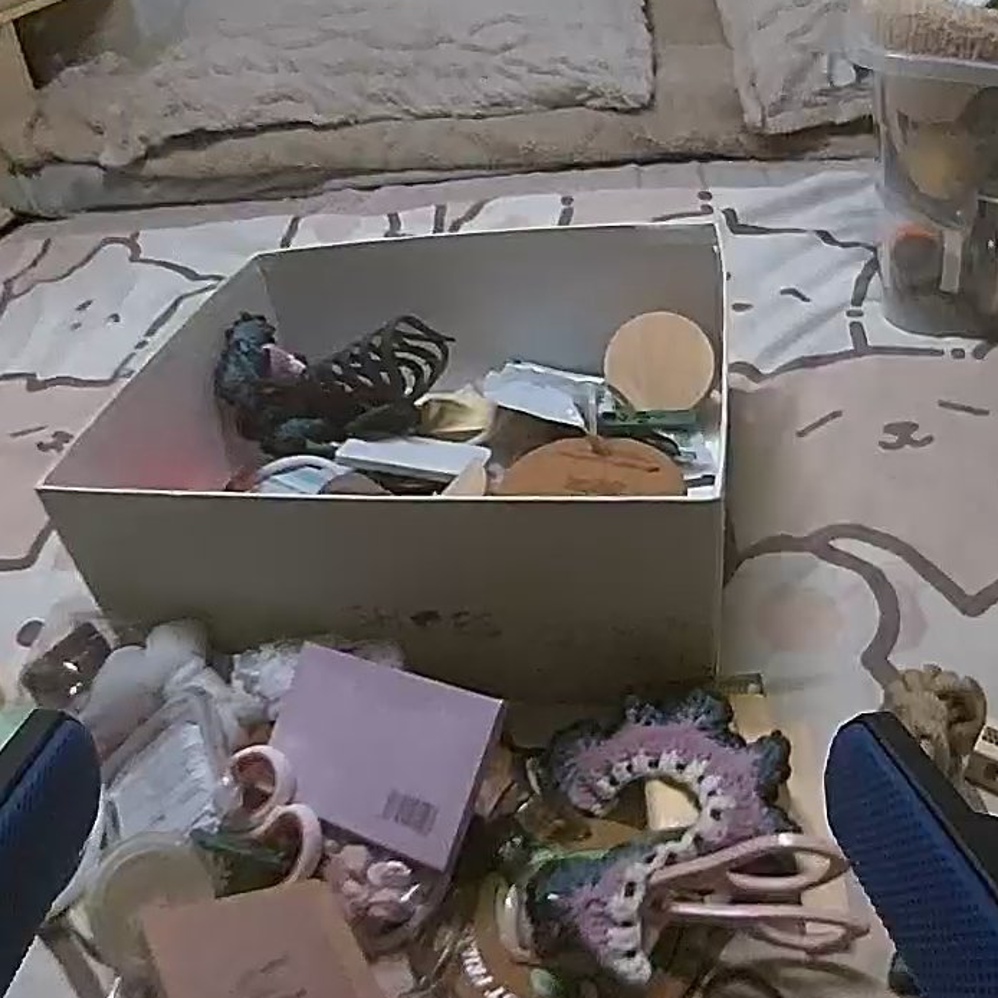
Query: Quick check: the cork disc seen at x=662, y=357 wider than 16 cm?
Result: no
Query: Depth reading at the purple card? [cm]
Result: ~31.5 cm
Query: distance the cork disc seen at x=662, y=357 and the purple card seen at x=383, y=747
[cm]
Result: ~29.9 cm
